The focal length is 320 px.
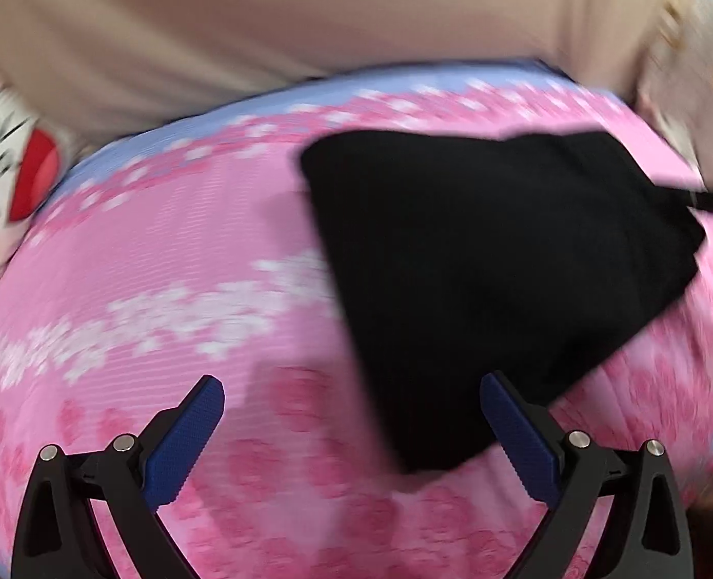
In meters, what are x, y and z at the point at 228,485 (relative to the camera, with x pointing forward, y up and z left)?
(0.143, -0.112, 0.072)

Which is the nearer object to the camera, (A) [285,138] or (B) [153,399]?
(B) [153,399]

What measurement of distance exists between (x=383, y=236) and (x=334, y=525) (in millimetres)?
162

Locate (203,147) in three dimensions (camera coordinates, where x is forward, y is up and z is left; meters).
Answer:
(0.375, 0.200, 0.215)

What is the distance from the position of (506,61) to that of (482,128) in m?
0.326

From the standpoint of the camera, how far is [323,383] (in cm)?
17.9

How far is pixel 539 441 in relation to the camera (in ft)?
0.221

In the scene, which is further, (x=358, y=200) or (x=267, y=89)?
(x=267, y=89)

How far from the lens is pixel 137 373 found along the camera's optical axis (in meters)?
0.186

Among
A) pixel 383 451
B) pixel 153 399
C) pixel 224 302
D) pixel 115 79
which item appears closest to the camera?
pixel 383 451

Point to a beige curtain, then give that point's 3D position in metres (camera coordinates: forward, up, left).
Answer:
(300, 16), at (0.312, 0.380, 0.075)

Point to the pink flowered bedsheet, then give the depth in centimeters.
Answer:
[157, 257], 25.3 centimeters

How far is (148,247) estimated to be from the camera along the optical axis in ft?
0.864

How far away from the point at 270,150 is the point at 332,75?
250mm

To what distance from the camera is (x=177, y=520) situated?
0.127m

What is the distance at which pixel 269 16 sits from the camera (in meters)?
0.303

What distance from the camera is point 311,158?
22.7 cm

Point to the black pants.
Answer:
(495, 267)

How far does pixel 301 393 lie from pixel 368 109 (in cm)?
38.3

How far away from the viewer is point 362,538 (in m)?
0.124
